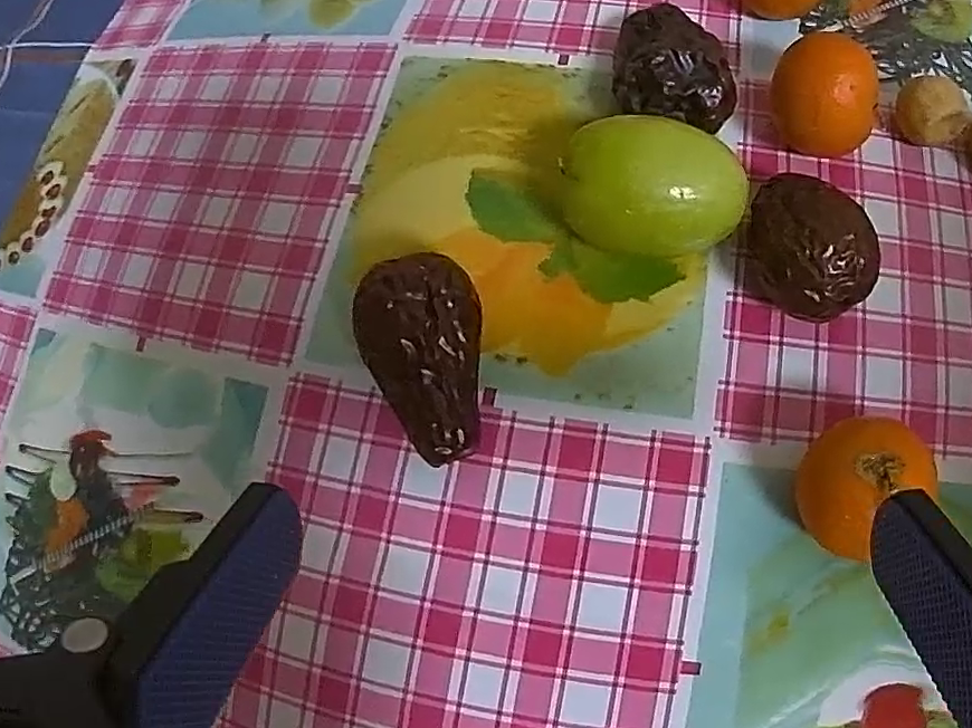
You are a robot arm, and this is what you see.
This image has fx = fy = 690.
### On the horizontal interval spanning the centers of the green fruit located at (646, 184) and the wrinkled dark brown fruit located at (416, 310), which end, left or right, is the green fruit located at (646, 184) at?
right

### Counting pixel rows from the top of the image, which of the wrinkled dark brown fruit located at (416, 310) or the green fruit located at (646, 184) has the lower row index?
the green fruit

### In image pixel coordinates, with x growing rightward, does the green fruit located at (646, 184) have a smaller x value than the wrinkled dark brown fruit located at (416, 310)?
no

